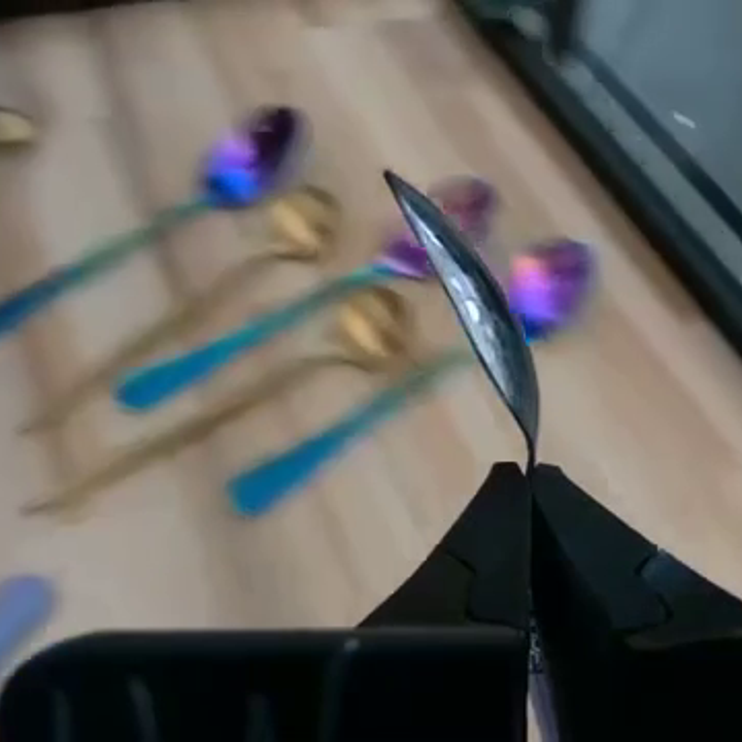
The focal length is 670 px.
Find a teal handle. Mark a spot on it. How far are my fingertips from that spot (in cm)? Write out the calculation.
Where the fingertips would meet: pixel (536, 488), depth ≈ 10.9 cm
Teal handle: pixel (161, 380), depth ≈ 29.6 cm
Ahead = object depth - fingertip depth = 29.6 - 10.9 = 18.7 cm
Right of the fingertips ≈ -14.8 cm
Down from the fingertips ≈ -1.6 cm
Straight-line distance = √(ahead² + right² + down²) = √(18.7² + (-14.8)² + (-1.6)²) = 23.9 cm
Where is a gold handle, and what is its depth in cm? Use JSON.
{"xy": [254, 394], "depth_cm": 30.1}
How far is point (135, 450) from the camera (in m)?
0.279
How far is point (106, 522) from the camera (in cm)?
26.3
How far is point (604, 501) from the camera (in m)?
0.300
